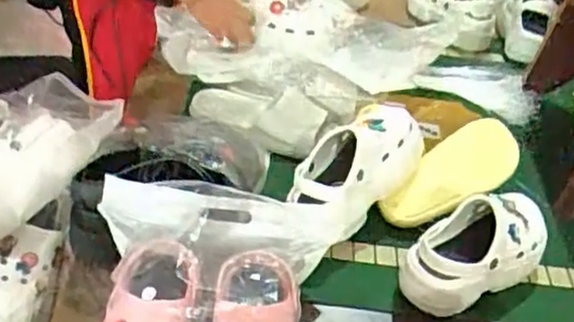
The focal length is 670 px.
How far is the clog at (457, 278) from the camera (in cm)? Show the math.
Endpoints: (399, 288), (543, 216)
Physical span ≈ 21.7 cm
Apparent span = √((543 - 399)² + (288 - 216)²) = 161 px
Distance = focal length · physical span / apparent span = 670 · 21.7 / 161 = 90.3 cm
